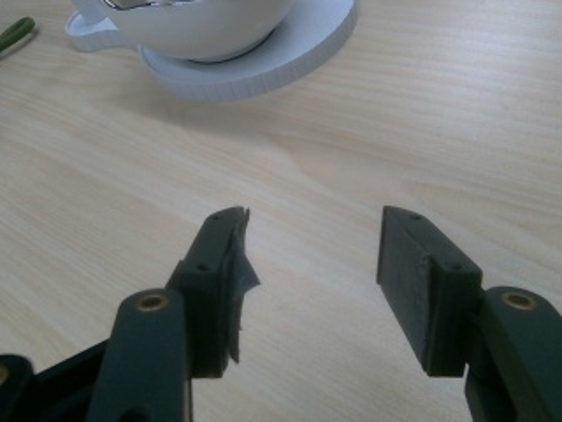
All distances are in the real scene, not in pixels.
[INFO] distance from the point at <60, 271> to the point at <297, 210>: 0.135 m
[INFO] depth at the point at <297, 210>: 0.194 m
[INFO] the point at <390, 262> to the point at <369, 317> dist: 0.069 m
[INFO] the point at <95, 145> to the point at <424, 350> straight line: 0.250 m
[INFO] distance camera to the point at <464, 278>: 0.072 m
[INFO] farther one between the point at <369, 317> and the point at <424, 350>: the point at <369, 317>
